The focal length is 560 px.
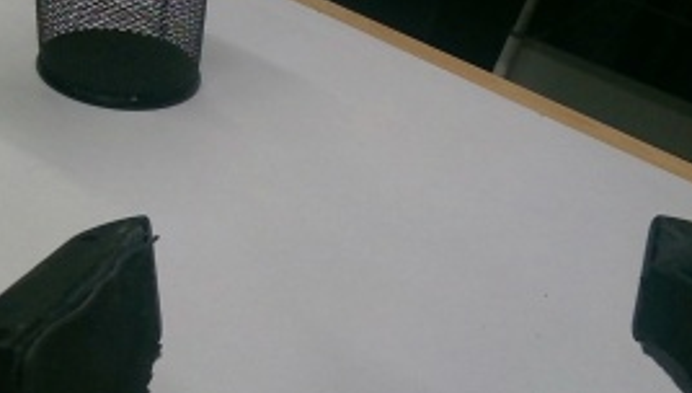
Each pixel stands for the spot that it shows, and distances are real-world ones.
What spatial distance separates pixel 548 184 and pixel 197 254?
217mm

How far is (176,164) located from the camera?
10.16 inches

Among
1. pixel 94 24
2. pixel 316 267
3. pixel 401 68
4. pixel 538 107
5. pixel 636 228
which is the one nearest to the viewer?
pixel 316 267

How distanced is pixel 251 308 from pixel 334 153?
0.12 m

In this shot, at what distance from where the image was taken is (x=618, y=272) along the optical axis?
11.02 inches

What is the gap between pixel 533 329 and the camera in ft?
0.76

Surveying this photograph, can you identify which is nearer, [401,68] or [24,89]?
[24,89]

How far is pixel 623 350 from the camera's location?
0.768ft

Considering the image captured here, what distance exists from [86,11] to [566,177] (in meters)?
0.28

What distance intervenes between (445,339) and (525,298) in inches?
2.06

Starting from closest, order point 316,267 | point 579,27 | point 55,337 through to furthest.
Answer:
point 55,337
point 316,267
point 579,27

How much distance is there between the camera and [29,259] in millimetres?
193

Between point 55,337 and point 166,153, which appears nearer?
point 55,337

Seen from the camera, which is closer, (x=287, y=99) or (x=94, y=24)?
(x=94, y=24)

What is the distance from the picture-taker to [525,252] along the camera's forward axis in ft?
0.90

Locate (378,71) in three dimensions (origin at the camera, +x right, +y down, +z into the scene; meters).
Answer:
(0.023, -0.091, 0.409)

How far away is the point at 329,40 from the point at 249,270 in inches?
10.39

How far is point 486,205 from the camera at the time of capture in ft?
0.98

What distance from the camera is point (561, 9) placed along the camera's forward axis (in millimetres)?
1628

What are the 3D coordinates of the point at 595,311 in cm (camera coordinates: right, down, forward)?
(11.2, 5.2, 25.1)

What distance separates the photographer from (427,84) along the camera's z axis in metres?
0.41

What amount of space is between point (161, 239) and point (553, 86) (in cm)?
171.3

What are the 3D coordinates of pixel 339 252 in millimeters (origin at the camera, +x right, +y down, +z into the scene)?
(-3, 24, 239)
